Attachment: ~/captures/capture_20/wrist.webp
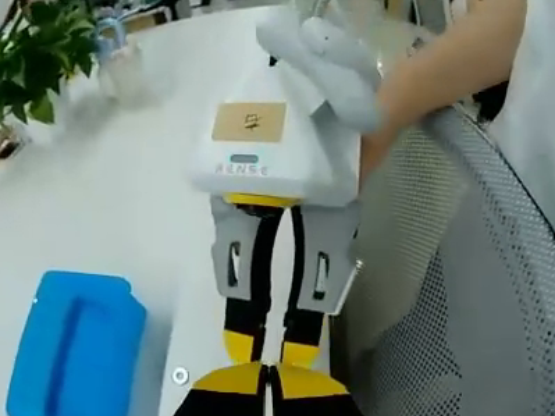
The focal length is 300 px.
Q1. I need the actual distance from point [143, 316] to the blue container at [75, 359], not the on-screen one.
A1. Around 9.7 cm.

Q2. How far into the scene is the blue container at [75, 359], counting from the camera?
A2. Around 21.9 cm.

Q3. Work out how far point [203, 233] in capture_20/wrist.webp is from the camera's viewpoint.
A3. Around 32.2 cm.

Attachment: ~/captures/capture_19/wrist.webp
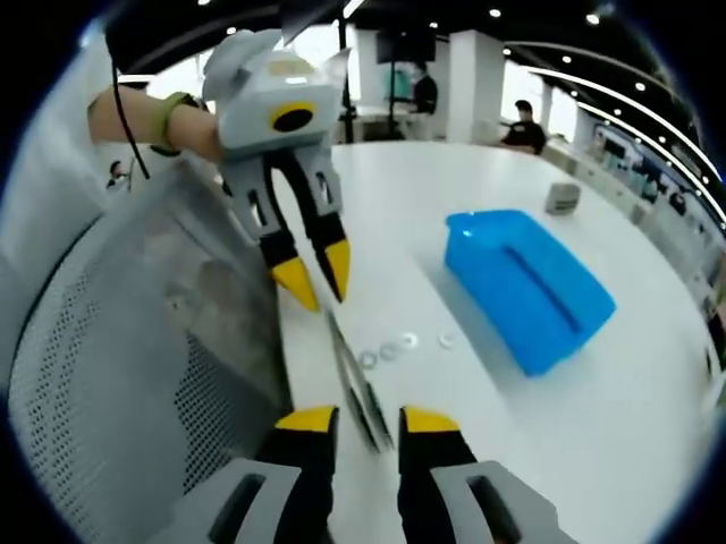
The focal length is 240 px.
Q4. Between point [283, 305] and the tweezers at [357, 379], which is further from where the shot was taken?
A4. Point [283, 305].

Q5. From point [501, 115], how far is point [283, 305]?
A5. Around 487.4 cm.

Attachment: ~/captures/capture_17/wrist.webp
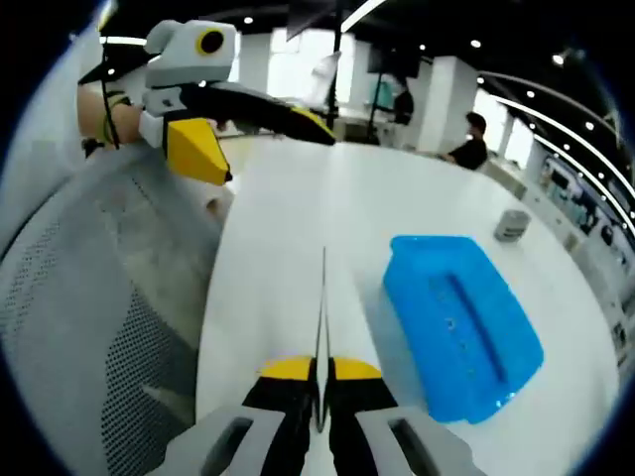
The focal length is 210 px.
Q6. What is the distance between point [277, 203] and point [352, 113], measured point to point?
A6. Around 222.2 cm.

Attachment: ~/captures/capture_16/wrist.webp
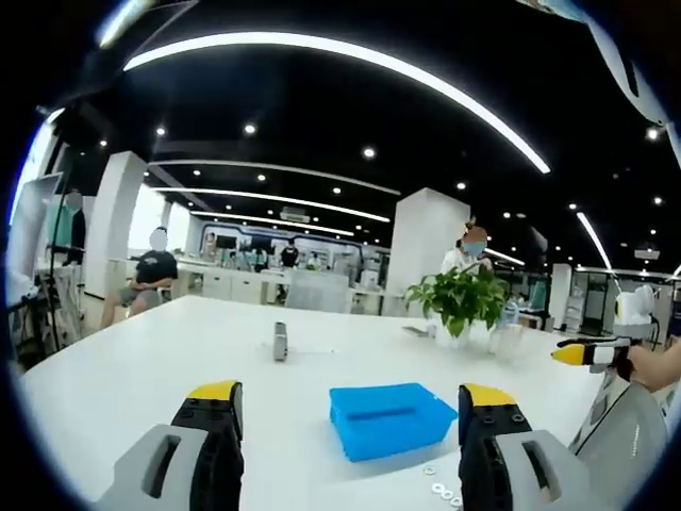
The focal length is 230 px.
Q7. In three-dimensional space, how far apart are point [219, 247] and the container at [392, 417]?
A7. Around 542.2 cm.

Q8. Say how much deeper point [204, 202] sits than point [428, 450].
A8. Around 457.6 cm.

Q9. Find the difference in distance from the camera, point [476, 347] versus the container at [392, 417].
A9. Around 46.8 cm.

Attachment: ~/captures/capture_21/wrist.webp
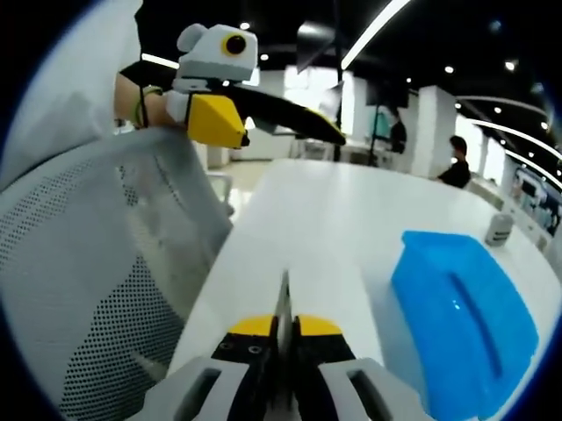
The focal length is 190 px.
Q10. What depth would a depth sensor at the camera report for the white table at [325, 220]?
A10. Around 26.4 cm.

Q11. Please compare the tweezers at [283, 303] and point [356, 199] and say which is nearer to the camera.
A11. The tweezers at [283, 303].

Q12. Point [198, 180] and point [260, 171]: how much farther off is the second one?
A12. Around 323.5 cm.

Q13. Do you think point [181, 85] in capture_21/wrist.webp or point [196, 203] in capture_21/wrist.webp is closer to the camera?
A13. Point [181, 85] in capture_21/wrist.webp.

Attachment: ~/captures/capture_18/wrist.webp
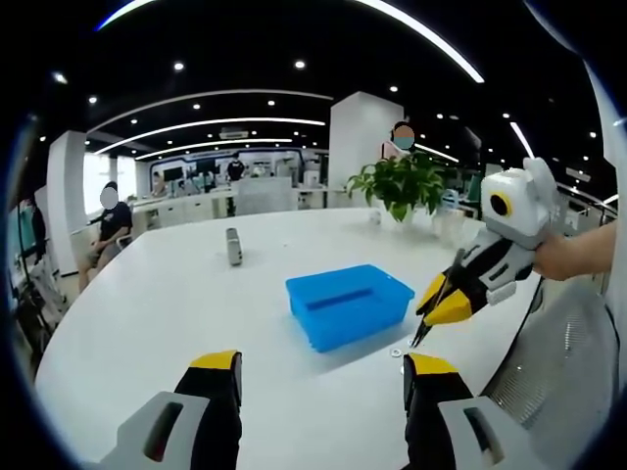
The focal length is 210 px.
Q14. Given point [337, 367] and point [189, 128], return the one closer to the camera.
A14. Point [337, 367].

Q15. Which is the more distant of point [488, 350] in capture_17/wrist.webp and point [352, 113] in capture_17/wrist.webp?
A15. Point [352, 113] in capture_17/wrist.webp.

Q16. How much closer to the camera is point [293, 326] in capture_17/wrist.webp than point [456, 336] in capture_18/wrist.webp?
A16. 9.3 cm.

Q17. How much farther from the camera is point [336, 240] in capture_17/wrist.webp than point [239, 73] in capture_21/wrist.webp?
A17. 11.8 cm.

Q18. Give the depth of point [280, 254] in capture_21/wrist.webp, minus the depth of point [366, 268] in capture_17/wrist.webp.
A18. -3.3 cm.

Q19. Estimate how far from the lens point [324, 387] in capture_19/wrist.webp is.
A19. Around 16.1 cm.

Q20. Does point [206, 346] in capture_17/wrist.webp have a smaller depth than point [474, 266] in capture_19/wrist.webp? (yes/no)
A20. Yes.

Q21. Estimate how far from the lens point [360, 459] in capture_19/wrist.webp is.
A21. Around 12.5 cm.

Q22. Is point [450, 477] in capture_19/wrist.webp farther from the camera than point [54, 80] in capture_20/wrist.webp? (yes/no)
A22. No.

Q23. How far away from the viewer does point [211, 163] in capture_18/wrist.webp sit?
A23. Around 411.5 cm.

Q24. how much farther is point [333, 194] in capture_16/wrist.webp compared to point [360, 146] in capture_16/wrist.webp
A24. Around 181.4 cm.

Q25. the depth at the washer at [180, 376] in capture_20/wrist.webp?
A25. Around 21.7 cm.

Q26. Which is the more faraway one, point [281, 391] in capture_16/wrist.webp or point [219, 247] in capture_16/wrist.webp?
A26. Point [219, 247] in capture_16/wrist.webp.

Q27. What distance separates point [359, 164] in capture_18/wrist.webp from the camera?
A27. Around 274.4 cm.

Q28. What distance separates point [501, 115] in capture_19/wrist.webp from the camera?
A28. Around 294.4 cm.

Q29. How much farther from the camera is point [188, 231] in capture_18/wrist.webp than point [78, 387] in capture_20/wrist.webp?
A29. 56.6 cm.

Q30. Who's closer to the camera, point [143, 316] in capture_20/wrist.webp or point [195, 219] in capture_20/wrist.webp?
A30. Point [143, 316] in capture_20/wrist.webp.

